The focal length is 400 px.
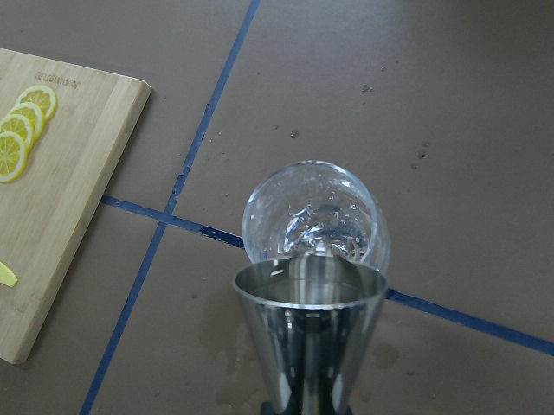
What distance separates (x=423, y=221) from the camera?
366mm

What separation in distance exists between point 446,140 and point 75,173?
1.277ft

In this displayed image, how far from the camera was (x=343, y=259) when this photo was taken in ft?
0.661

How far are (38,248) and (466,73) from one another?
47.6 centimetres

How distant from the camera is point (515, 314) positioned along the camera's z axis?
330mm

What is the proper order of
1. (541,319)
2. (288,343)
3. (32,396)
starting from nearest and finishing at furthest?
(288,343)
(541,319)
(32,396)

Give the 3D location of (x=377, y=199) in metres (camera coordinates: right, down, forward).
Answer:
(0.095, -0.010, 0.381)

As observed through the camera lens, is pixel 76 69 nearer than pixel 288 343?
No

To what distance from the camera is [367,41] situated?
1.409ft

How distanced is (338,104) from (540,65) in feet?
0.633

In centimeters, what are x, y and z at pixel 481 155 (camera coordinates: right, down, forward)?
(18.8, -5.0, 37.0)

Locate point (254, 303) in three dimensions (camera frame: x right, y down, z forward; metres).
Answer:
(-0.009, 0.037, 0.157)

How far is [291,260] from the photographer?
0.649ft

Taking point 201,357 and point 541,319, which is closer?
point 541,319

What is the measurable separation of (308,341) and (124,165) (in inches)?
14.50

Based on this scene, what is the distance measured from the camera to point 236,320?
1.245ft

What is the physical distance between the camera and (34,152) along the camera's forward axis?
46.6 centimetres

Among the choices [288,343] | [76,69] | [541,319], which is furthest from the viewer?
[76,69]

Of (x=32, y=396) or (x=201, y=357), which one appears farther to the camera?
(x=32, y=396)

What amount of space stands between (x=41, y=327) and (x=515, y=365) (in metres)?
0.449

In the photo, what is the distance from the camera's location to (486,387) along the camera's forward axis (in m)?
0.321

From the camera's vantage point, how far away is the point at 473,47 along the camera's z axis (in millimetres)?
400

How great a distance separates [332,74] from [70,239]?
328 mm
